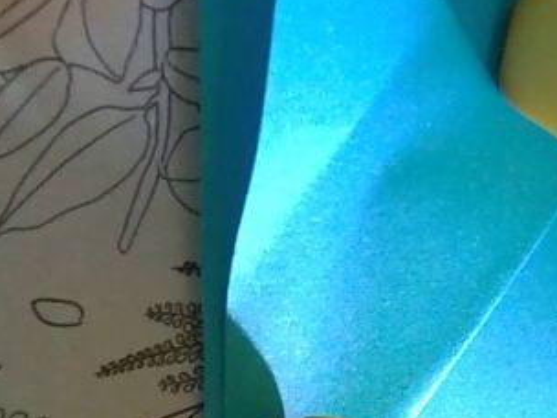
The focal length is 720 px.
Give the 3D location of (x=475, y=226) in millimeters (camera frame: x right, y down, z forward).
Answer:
(27, 2, 99)

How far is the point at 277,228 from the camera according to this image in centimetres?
8.3

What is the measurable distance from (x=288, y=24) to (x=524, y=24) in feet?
0.10

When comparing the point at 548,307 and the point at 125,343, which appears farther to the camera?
the point at 548,307

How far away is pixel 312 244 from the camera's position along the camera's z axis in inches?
3.38

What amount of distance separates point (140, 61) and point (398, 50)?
3.2cm

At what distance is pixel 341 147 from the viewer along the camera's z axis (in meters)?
0.08

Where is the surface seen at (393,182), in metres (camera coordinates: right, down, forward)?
(0.014, -0.003, 0.089)

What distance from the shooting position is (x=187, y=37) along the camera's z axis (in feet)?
0.23

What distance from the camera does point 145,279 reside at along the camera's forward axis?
0.252 ft

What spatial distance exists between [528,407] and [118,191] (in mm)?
82

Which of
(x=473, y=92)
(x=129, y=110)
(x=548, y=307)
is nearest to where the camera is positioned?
(x=129, y=110)

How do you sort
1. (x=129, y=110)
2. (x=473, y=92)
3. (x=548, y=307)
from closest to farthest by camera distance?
1. (x=129, y=110)
2. (x=473, y=92)
3. (x=548, y=307)

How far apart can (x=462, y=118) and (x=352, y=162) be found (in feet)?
0.06

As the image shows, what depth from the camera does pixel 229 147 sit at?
77 mm

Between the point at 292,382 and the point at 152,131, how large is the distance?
38 millimetres

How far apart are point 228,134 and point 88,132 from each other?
1.5 cm

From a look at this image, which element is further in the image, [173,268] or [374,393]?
[374,393]

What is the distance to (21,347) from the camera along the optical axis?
0.236ft

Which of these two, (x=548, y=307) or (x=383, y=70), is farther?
(x=548, y=307)

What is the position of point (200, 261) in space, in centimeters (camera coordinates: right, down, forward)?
(-0.9, 0.6, 8.0)

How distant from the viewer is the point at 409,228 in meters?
0.09

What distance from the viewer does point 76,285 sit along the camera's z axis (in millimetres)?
73
